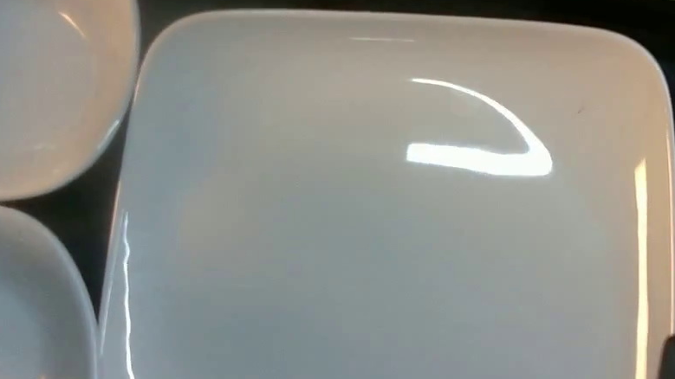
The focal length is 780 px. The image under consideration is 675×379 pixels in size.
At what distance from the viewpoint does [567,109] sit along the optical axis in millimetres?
352

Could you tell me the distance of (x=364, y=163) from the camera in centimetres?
36.2

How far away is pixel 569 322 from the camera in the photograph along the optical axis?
13.27 inches

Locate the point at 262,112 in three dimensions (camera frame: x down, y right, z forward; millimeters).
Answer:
(-36, -35, 372)

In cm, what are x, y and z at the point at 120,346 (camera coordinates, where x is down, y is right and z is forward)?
(6.8, -9.3, 35.6)

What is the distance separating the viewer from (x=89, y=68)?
383 millimetres

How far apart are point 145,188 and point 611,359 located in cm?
22.1

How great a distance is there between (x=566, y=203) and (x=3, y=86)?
0.265 metres

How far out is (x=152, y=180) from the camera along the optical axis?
36.9 centimetres

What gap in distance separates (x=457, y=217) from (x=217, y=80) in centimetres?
12.8

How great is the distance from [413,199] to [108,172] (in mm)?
141

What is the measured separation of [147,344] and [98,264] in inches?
1.73

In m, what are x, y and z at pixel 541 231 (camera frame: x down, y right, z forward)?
(0.019, 0.091, 0.345)

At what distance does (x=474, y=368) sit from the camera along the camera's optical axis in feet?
1.111

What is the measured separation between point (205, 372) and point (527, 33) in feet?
0.685

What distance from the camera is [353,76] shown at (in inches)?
14.49

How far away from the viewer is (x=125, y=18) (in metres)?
0.370

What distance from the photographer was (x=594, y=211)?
343 mm
